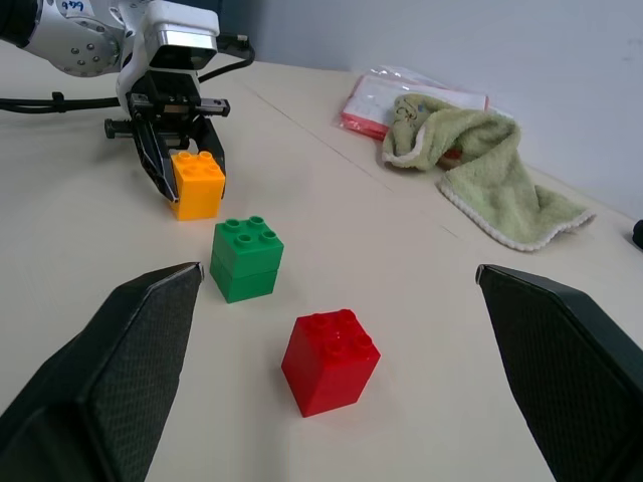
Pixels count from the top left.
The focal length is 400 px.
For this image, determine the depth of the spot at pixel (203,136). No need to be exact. 32 cm.
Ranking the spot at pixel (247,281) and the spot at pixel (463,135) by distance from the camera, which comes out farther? The spot at pixel (463,135) sits farther back.
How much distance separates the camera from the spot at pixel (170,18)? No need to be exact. Roughly 25 cm.
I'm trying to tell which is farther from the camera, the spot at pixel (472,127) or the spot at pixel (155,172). Farther: the spot at pixel (472,127)
